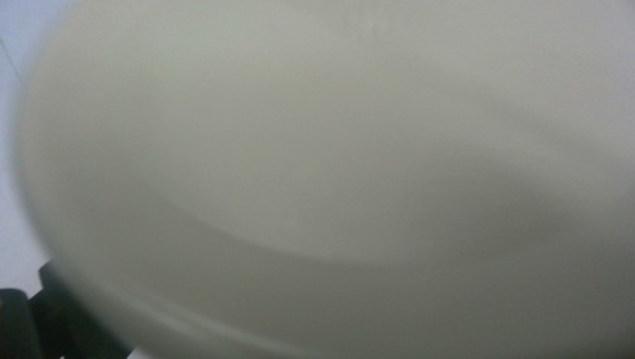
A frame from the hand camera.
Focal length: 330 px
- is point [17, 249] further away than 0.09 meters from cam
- yes
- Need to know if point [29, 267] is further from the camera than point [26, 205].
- no
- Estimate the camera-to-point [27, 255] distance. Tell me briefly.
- In camera coordinates, point [27, 255] has a depth of 0.146 meters.
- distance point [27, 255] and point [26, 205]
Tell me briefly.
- Taking depth into account, point [27, 255] and point [26, 205] are 0.034 meters apart.
